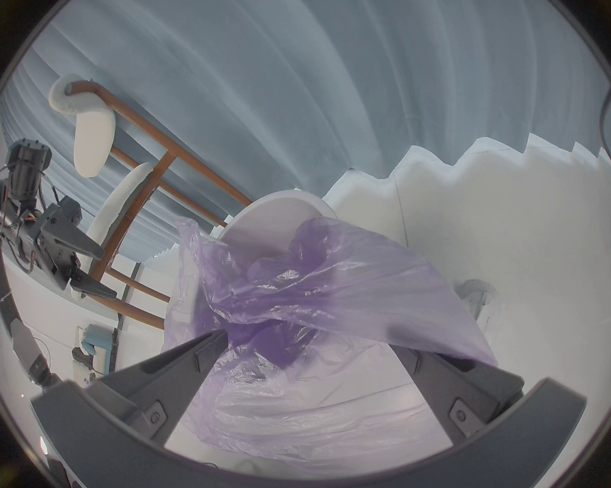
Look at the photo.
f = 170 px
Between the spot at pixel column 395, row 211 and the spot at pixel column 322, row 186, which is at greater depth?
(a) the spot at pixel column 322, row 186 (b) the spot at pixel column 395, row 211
(a) the spot at pixel column 322, row 186
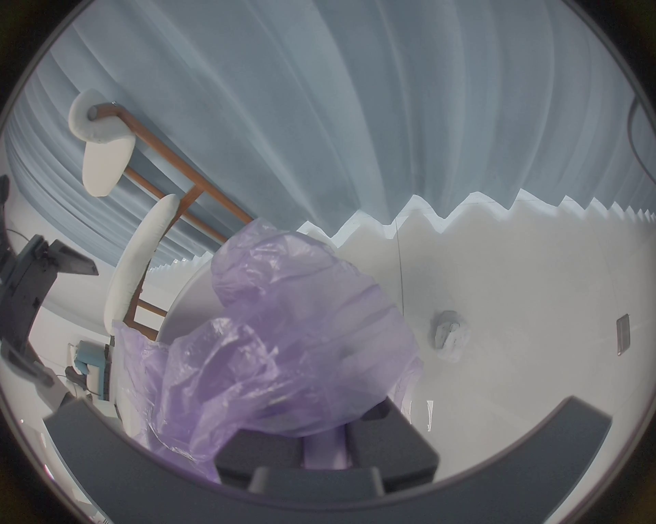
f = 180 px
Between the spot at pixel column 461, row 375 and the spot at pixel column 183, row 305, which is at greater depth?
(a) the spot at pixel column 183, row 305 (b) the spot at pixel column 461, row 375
(b) the spot at pixel column 461, row 375
